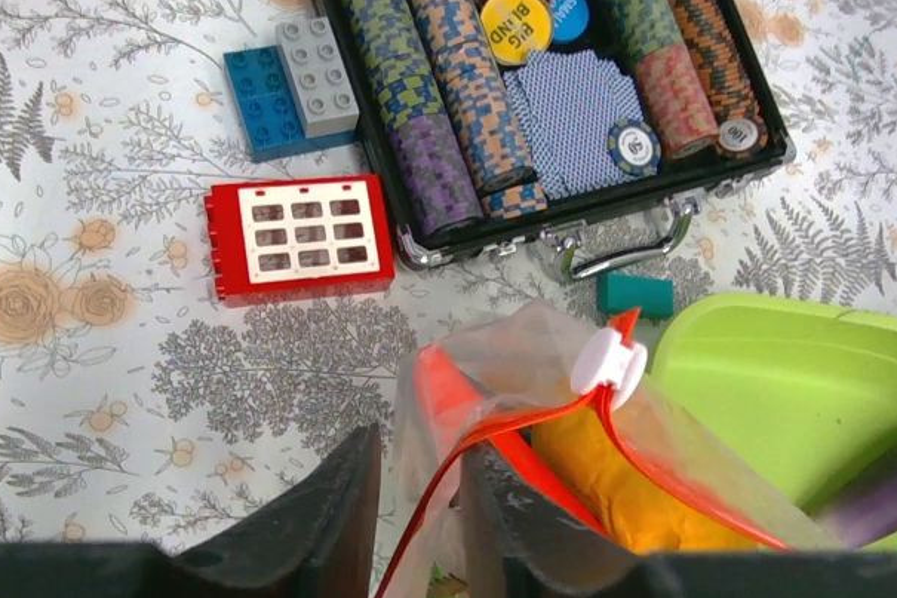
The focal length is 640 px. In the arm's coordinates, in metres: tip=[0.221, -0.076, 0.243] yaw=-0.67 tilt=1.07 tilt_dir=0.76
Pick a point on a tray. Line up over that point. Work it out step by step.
Tray: at (810, 382)
Spot straight below the gripper: (326, 459)
Gap right in the picture ≈ 0.347 m
Gap up in the picture ≈ 0.058 m
Picture right, in the arm's axes = (cos(yaw), sin(yaw)) = (cos(-0.67), sin(-0.67)) = (0.784, -0.621)
Picture up, in the arm's axes = (-sin(yaw), cos(yaw)) = (0.621, 0.784)
Move = gap right × picture right + gap up × picture up = 0.347 × (0.784, -0.621) + 0.058 × (0.621, 0.784) = (0.308, -0.170) m
New position = tip + move = (0.221, -0.076) + (0.308, -0.170) = (0.529, -0.246) m
Length of the move = √(0.308² + (-0.170)²) = 0.352 m
Lined up before the move (within 0.02 m)? 0.352 ≥ 0.02, so no
